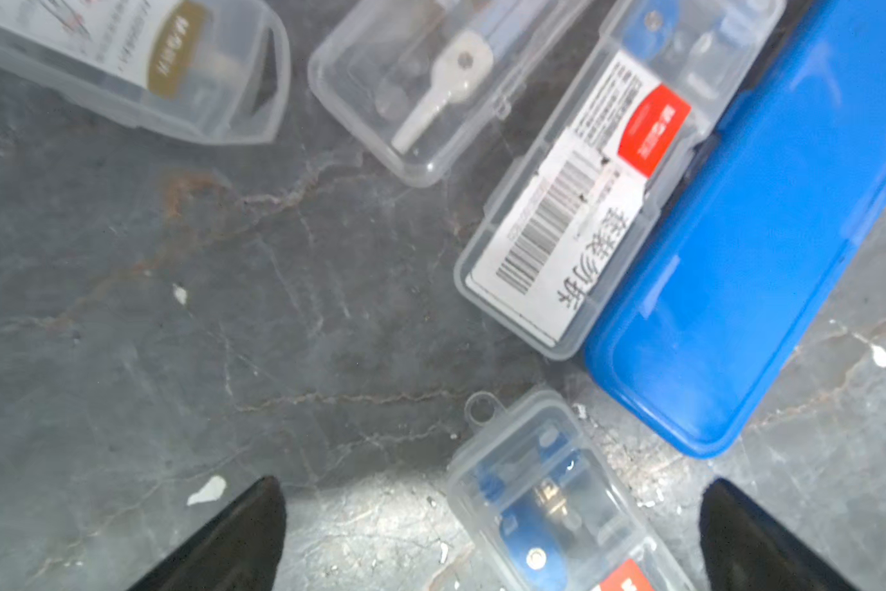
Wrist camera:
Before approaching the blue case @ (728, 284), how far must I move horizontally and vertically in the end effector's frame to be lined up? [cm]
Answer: 6.7 right; 2.3 up
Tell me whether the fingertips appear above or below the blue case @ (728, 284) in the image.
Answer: below
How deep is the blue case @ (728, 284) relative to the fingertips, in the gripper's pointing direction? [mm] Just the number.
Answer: 44
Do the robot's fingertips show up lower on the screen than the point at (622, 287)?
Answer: yes
